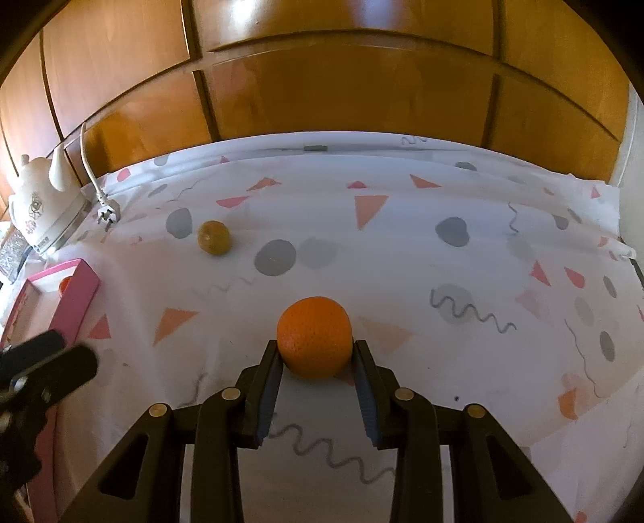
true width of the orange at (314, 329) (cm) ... 3.3
